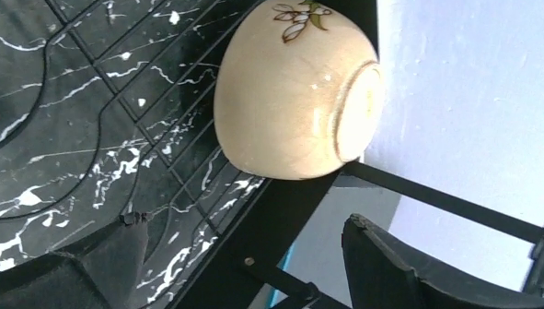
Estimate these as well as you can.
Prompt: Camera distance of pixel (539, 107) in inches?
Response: approximately 15.8 inches

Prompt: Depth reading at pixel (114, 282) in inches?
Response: approximately 4.5 inches

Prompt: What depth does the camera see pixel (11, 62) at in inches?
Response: approximately 6.3 inches

